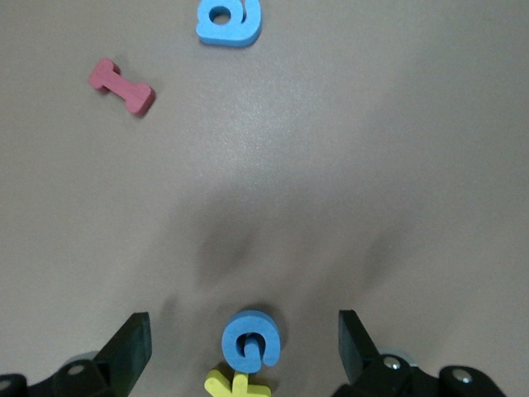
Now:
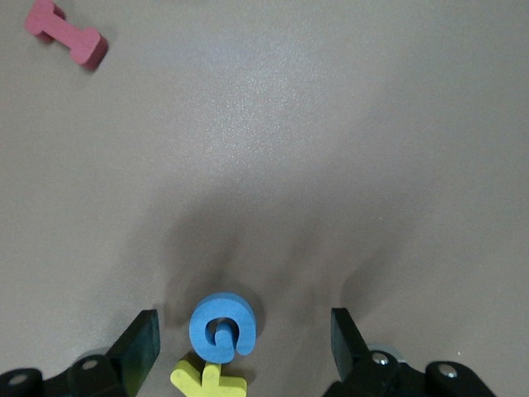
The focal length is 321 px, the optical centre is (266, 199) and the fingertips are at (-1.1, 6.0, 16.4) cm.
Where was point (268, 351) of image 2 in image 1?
[290, 363]
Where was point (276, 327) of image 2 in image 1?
[298, 340]
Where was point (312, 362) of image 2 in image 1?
[329, 373]
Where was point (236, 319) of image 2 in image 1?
[263, 334]
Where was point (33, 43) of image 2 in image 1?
[93, 95]
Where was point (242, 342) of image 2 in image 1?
[268, 354]
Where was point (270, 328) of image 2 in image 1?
[292, 342]
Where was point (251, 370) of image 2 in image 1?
[275, 380]
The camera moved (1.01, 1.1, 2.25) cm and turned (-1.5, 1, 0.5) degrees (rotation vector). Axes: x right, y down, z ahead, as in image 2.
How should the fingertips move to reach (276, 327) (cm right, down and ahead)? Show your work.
Match in image 1: (298, 340)
Lens distortion: small
Corrected for the turn = (298, 340) rotated by (1.5, -1, -0.5) degrees = (293, 330)
Shift in x = 293 - 276 = 17 px
Pixels from centre = 293 - 266 = 27 px
Depth = (focal length × move right - pixels from centre × move ahead) / shift = (321 × 1.01 - 27 × 2.25) / 17 = (324.21 - 60.75) / 17 = 263.46 / 17 = 15.5 cm
Right of the camera = (x - centre x) × depth / focal length = (276 - 266) × 15.5 / 321 = 0.5 cm
Down from the camera = (y - centre y) × depth / focal length = (327 - 199) × 15.5 / 321 = 6.2 cm
From the fingertips = (right, down, depth) - fingertips = (0.5, 6.2, 15.5) - (-1.1, 6.0, 16.4) = (1.6, 0.2, -0.9) cm
If I closed now, would that point be between the fingertips? yes
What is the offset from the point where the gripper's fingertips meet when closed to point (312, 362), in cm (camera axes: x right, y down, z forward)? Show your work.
Match in image 1: (329, 373)
Lens distortion: small
Corrected for the turn = (329, 373) rotated by (1.5, -1, -0.5) degrees = (324, 361)
Shift in x = 324 - 312 = 12 px
Pixels from centre = 324 - 266 = 58 px
Depth = (focal length × move right - pixels from centre × move ahead) / shift = (321 × 1.01 - 58 × 2.25) / 12 = (324.21 - 130.5) / 12 = 193.71 / 12 = 16.1 cm
Right of the camera = (x - centre x) × depth / focal length = (312 - 266) × 16.1 / 321 = 2.3 cm
Down from the camera = (y - centre y) × depth / focal length = (362 - 199) × 16.1 / 321 = 8.2 cm
From the fingertips = (right, down, depth) - fingertips = (2.3, 8.2, 16.1) - (-1.1, 6.0, 16.4) = (3.4, 2.2, -0.3) cm
If I closed now, would that point be between the fingertips? no
